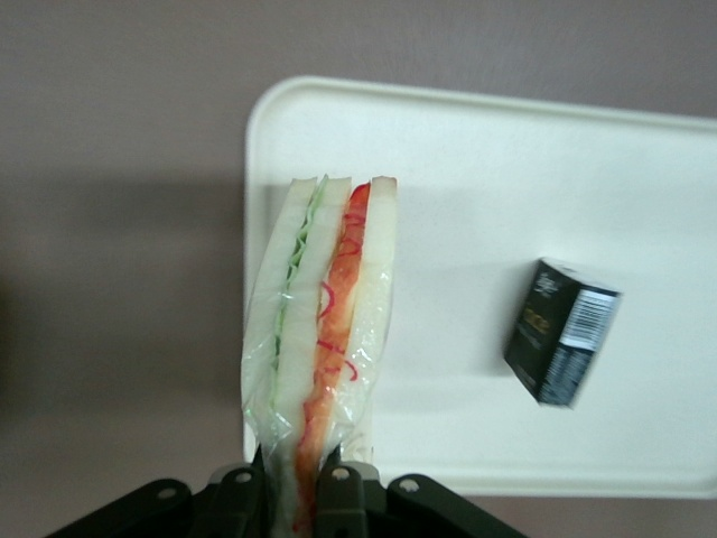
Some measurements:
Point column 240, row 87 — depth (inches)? About 9.5 inches from the camera.
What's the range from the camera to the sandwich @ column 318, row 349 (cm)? It's roughly 13.7 centimeters from the lens.
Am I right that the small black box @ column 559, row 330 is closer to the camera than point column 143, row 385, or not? yes
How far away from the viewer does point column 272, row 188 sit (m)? Point column 272, row 188 sits about 0.257 meters away.
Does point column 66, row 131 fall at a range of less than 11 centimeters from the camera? no
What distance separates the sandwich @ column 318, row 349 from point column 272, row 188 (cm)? Just about 14.7 centimeters.
